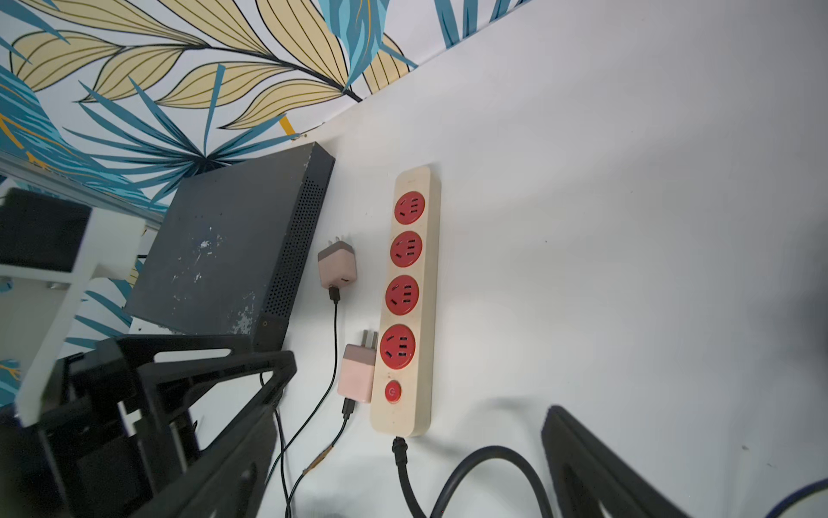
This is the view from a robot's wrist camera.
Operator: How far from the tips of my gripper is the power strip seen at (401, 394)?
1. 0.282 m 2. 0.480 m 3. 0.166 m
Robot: 3.
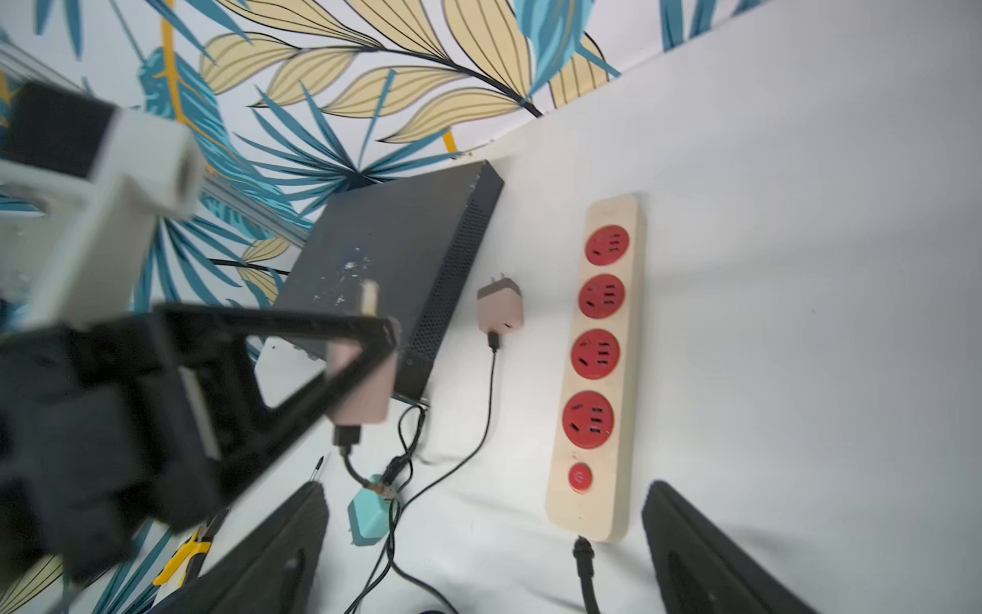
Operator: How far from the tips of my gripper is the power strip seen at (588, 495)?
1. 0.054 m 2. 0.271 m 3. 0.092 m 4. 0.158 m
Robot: 4.
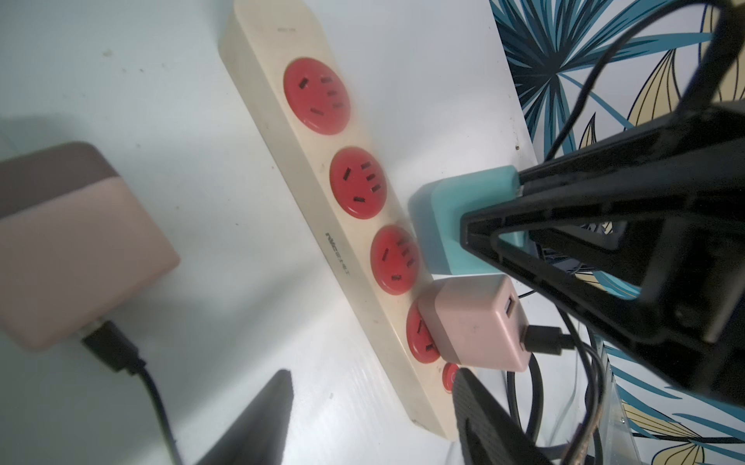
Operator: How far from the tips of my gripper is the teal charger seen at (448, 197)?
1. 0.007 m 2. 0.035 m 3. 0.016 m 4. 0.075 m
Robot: 4.
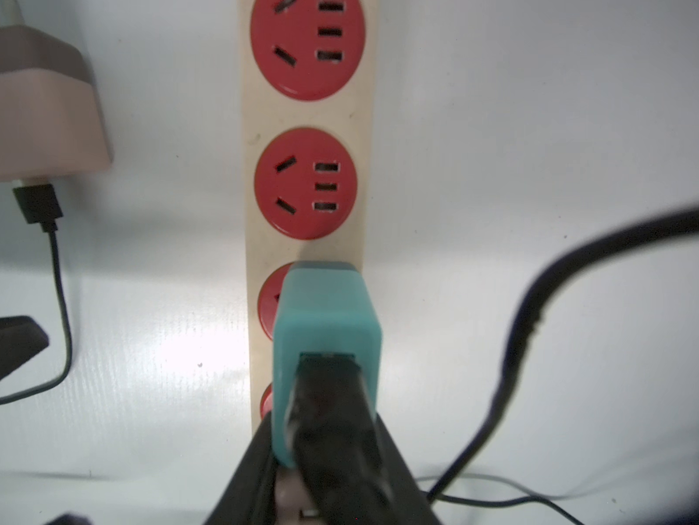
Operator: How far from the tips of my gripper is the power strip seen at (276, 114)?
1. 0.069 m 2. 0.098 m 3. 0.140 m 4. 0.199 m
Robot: 2.
